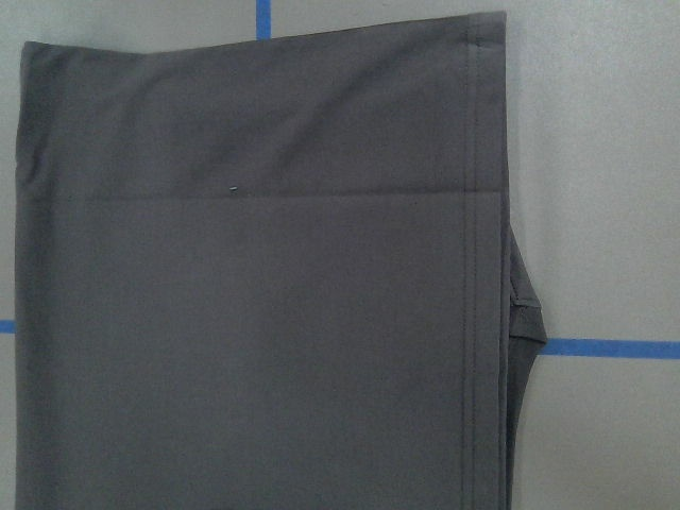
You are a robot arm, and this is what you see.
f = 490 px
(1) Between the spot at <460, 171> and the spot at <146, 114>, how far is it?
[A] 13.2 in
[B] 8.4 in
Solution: B
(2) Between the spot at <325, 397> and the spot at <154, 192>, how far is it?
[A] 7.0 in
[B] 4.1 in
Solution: A
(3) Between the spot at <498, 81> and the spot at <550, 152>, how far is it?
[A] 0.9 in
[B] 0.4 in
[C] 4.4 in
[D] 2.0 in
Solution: D
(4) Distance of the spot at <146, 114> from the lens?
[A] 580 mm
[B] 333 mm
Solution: B
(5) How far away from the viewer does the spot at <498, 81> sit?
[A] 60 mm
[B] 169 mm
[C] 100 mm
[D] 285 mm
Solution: D
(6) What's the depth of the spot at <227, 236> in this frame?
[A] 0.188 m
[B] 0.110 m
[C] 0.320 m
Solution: C
